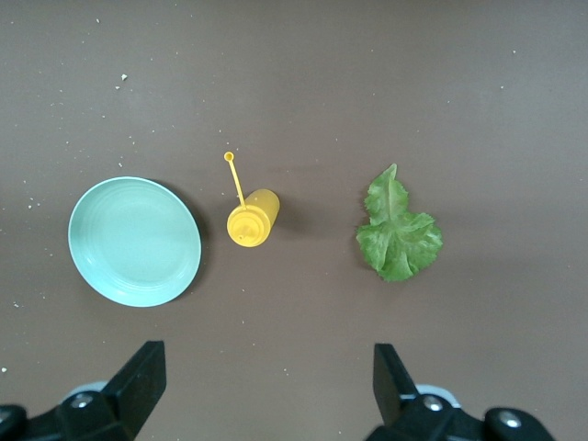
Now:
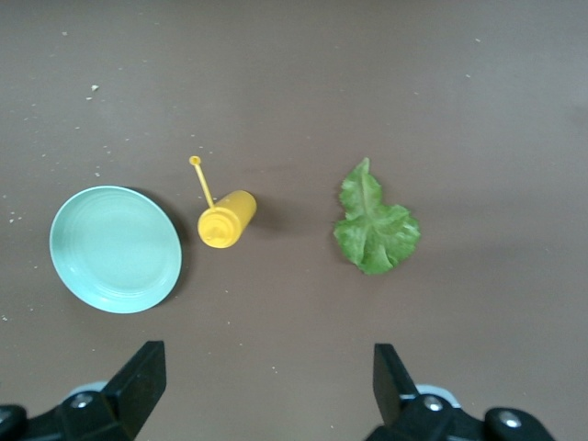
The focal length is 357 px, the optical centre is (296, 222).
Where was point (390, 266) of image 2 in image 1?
[410, 274]
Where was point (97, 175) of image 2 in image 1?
[121, 165]
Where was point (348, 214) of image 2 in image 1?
[372, 219]
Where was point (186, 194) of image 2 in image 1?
[209, 189]
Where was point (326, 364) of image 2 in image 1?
[339, 369]
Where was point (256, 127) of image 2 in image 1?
[285, 126]
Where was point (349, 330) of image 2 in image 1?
[364, 336]
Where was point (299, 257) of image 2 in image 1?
[319, 260]
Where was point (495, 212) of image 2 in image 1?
[519, 226]
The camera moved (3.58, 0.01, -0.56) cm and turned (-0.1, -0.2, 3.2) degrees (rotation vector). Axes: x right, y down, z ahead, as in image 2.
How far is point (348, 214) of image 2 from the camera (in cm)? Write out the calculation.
In image 1: (372, 219)
Lens distortion: small
With the camera's turn undone = (372, 219) rotated by (0.1, 0.2, -3.2) degrees = (373, 214)
Disparity in x = 373 - 348 = 25 px
Pixels from centre = 373 - 296 = 77 px
Depth = (focal length × move right - pixels from centre × move ahead) / disparity = (357 × 3.58 - 77 × (-0.56)) / 25 = (1278.06 - (-43.12)) / 25 = 1321.18 / 25 = 52.8 cm
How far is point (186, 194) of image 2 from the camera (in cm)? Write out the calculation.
In image 1: (209, 189)
Lens distortion: small
With the camera's turn undone = (209, 189) rotated by (0.1, 0.2, -3.2) degrees = (209, 193)
Disparity in x = 209 - 186 = 23 px
Pixels from centre = 209 - 296 = -87 px
Depth = (focal length × move right - pixels from centre × move ahead) / disparity = (357 × 3.58 - (-87) × (-0.56)) / 23 = (1278.06 - 48.72) / 23 = 1229.34 / 23 = 53.4 cm
